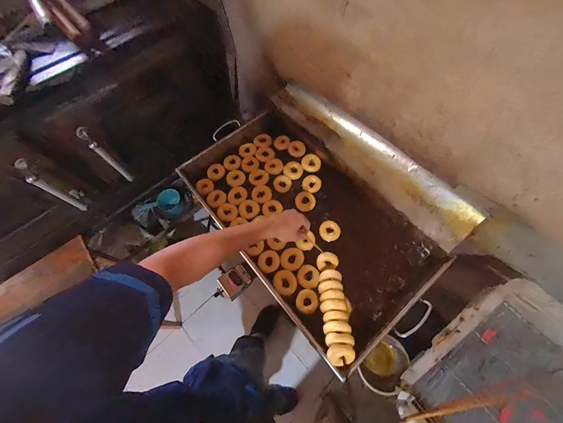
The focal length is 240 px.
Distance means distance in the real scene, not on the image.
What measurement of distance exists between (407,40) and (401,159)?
342 mm

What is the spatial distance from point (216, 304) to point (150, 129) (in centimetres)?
107.1

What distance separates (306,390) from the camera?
1341 millimetres

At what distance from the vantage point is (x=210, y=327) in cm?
150.0

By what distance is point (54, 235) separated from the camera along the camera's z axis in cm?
96.9

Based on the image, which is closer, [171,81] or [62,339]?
[62,339]

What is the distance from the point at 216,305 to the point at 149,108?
116.2 cm

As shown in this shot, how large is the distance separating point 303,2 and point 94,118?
2.599 ft

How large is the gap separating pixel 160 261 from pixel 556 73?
0.774 metres

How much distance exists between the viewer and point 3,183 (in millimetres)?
749

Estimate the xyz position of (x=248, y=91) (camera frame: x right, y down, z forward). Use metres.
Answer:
(-0.177, -0.635, 1.270)

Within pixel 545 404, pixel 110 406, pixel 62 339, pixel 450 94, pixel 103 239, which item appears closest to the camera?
pixel 62 339

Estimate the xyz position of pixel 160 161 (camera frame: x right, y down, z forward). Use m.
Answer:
(-0.588, -0.242, 1.164)

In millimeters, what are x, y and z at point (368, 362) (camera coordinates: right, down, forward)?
(356, 617, 975)

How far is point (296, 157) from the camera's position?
96.1 centimetres

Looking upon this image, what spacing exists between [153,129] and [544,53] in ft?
4.015

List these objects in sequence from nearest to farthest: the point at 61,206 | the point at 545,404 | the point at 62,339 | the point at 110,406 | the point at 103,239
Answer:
the point at 62,339 < the point at 110,406 < the point at 545,404 < the point at 61,206 < the point at 103,239

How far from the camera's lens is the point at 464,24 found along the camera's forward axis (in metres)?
0.468

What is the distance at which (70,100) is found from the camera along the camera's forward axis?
693 millimetres

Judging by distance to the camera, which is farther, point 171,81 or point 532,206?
point 171,81

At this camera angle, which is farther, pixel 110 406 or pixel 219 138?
pixel 219 138

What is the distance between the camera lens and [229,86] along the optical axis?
1.208m

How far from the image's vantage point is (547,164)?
0.513 metres
